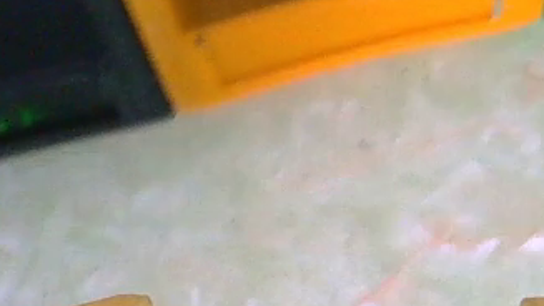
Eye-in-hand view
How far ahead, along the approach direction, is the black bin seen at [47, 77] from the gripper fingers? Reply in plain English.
Estimated 95 mm.
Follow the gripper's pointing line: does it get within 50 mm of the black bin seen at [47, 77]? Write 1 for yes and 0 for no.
0
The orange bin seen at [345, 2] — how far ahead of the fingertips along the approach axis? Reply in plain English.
That'd be 110 mm.
